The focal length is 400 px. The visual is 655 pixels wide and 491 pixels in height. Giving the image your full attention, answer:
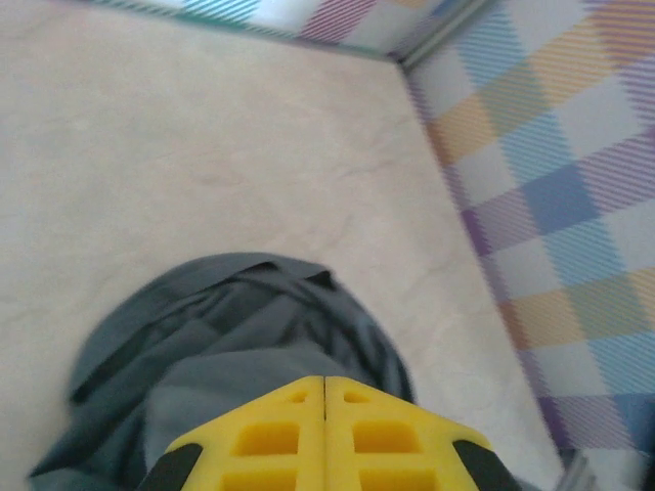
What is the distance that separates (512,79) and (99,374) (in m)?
0.670

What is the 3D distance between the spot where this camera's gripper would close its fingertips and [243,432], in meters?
0.028

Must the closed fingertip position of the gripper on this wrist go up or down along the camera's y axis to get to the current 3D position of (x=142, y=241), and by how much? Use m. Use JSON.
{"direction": "up", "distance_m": 0.039}

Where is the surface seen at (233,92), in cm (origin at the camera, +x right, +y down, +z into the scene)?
(-9.7, -17.1, 44.3)

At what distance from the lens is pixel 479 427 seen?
1.695ft

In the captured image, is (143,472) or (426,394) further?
(426,394)

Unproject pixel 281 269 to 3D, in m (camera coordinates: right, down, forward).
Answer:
(-0.037, 0.021, 0.375)

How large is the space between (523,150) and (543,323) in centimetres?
28.5

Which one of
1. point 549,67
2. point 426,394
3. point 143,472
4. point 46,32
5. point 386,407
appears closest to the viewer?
point 386,407

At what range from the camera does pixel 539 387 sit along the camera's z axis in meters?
0.683

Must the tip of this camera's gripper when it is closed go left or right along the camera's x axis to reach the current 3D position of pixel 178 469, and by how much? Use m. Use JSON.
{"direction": "left", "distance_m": 0.021}

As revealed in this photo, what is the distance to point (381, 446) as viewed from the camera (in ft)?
0.236

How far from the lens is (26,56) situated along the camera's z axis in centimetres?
32.3

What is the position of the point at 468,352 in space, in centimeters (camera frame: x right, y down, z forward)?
(20.2, 14.6, 55.2)

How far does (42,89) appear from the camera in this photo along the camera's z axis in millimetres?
323

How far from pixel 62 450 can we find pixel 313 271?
0.239 meters

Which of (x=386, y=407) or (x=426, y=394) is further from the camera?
(x=426, y=394)

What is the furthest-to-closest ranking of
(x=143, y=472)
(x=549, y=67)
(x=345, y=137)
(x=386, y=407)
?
(x=549, y=67) → (x=345, y=137) → (x=143, y=472) → (x=386, y=407)

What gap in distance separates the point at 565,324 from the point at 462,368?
231mm

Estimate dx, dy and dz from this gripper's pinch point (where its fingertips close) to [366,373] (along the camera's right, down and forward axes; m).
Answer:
(0.044, 0.091, 0.306)

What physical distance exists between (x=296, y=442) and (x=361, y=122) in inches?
21.51

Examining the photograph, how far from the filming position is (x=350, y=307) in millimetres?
399

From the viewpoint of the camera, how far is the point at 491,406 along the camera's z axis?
0.546m

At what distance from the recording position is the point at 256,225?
1.333 feet

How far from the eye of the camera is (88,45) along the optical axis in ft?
1.175

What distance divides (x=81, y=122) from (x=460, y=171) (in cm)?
58.9

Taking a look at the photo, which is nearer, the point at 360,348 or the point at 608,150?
the point at 360,348
